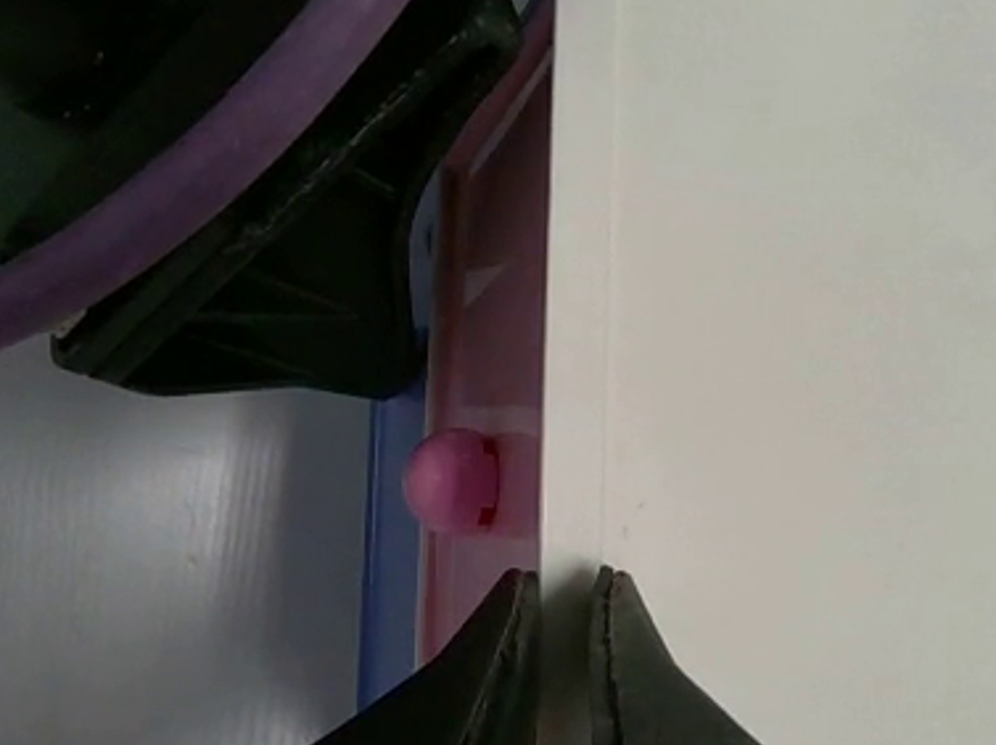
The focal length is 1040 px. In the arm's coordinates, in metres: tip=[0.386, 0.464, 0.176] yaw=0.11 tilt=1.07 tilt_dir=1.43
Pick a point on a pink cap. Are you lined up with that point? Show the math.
Pink cap: pixel (455, 463)
Going straight down, the gripper lands at: (567, 595)
Gap right in the image ≈ -0.009 m
Gap up in the image ≈ 0.022 m
Image right, in the arm's axes = (cos(yaw), sin(yaw)) = (cos(0.11), sin(0.11)) = (0.994, 0.110)
Image up, in the arm's axes = (-sin(yaw), cos(yaw)) = (-0.110, 0.994)
Move = gap right × image right + gap up × image up = -0.009 × (0.994, 0.110) + 0.022 × (-0.110, 0.994) = (-0.011, 0.021) m
Target = tip + move = (0.386, 0.464) + (-0.011, 0.021) = (0.375, 0.485) m
Distance to move = √((-0.011)² + 0.021²) = 0.024 m
Lined up (within 0.02 m)? 0.024 ≥ 0.02, so no
